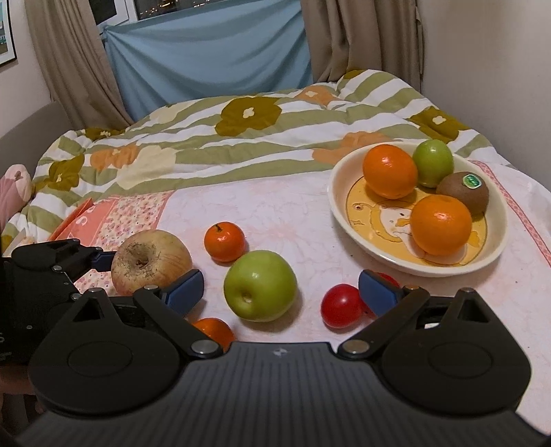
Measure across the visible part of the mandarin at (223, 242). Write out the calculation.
Actual size ≈ 3.8 cm
Endpoints: (208, 254), (241, 230)
Apparent size = √((241 − 208)² + (254 − 230)²) = 41 px
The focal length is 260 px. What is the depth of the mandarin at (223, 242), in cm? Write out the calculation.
Distance = focal length × actual size ÷ apparent size = 260 × 3.8 ÷ 41 = 24.1 cm
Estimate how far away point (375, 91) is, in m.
0.935
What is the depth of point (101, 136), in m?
1.104
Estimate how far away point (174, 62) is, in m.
1.204
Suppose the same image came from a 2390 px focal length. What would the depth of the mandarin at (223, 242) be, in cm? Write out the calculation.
Distance = focal length × actual size ÷ apparent size = 2390 × 3.8 ÷ 41 = 221.5 cm
